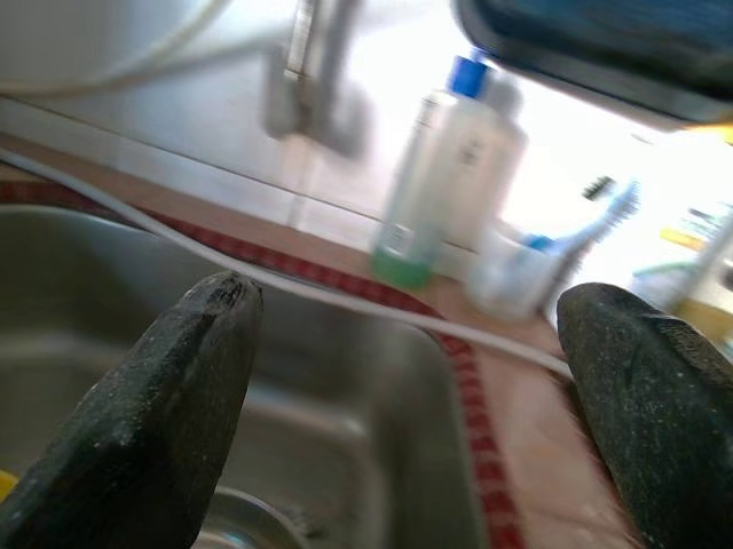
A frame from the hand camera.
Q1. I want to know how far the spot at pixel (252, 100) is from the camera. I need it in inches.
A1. 17.1 inches.

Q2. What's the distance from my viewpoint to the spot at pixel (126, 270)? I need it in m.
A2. 0.405 meters.

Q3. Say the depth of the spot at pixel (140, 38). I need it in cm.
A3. 41.9 centimeters.

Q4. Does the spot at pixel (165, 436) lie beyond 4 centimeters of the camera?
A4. Yes.

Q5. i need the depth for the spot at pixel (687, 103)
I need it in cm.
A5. 35.1 centimeters.

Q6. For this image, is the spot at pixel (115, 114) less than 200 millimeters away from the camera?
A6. No.

